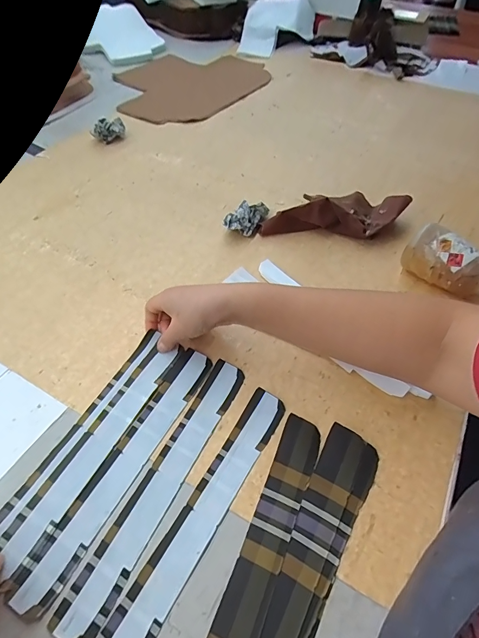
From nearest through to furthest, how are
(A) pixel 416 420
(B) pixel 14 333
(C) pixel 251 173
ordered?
(A) pixel 416 420
(B) pixel 14 333
(C) pixel 251 173

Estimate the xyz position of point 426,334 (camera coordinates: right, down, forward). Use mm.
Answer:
(157, 13, 314)

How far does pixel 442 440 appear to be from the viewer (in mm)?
364

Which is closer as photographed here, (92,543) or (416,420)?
(92,543)

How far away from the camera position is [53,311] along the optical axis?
470mm

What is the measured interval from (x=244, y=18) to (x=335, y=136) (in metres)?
0.589

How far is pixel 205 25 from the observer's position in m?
1.101

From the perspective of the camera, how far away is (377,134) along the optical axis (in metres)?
0.782

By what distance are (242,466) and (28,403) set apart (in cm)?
23.4

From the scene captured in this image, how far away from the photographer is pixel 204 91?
948 mm

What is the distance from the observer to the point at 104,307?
477 millimetres

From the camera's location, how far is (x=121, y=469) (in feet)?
1.161

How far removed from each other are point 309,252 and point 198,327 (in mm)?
244

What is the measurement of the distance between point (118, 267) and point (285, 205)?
0.281m

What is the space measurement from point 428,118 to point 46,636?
3.623 ft

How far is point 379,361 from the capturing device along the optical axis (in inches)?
13.33

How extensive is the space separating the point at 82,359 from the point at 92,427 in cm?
8.8

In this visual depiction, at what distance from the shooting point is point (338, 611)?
0.284 meters

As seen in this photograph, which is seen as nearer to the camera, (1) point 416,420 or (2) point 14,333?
(1) point 416,420

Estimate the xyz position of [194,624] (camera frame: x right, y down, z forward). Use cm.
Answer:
(-3.4, 22.9, 28.2)

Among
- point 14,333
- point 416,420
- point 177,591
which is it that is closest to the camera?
point 177,591

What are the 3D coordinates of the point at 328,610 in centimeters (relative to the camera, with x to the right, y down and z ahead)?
(6.7, 22.1, 28.4)

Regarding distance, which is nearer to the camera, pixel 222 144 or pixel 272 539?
pixel 272 539
